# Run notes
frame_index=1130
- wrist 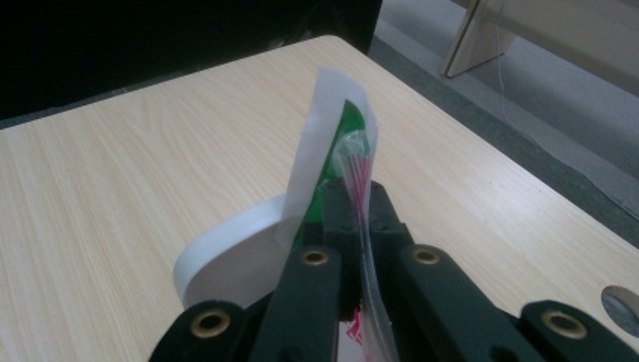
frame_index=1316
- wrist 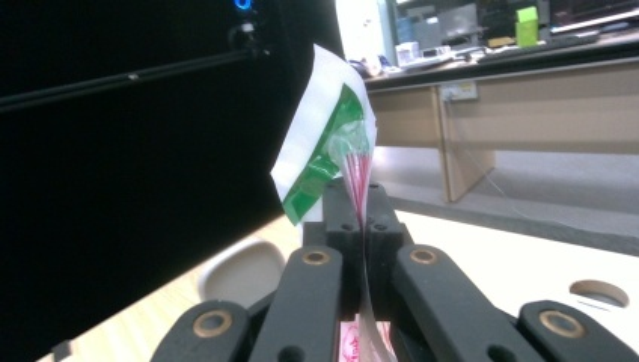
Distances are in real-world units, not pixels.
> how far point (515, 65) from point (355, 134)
164.0 centimeters.
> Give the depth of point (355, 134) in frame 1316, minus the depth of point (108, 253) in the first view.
-18.0 centimeters.
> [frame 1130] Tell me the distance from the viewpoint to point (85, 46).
61.4 centimeters.
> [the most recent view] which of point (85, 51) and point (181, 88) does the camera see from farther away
Point (181, 88).
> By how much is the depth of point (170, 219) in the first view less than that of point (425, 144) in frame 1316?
161.8 centimeters.
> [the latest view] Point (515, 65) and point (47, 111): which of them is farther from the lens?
Point (515, 65).
